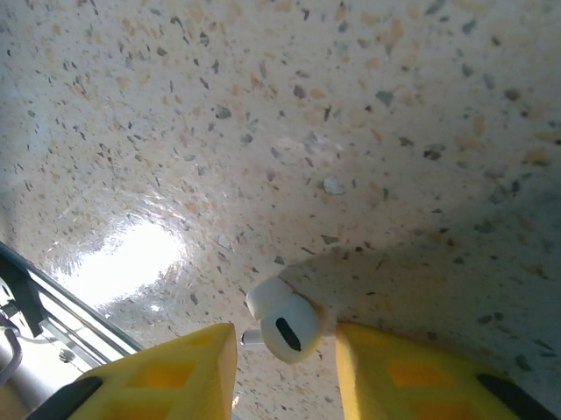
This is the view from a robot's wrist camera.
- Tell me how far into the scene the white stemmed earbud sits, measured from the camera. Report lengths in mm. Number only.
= 87
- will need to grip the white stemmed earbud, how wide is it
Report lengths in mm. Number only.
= 15
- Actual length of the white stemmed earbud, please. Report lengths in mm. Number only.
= 23
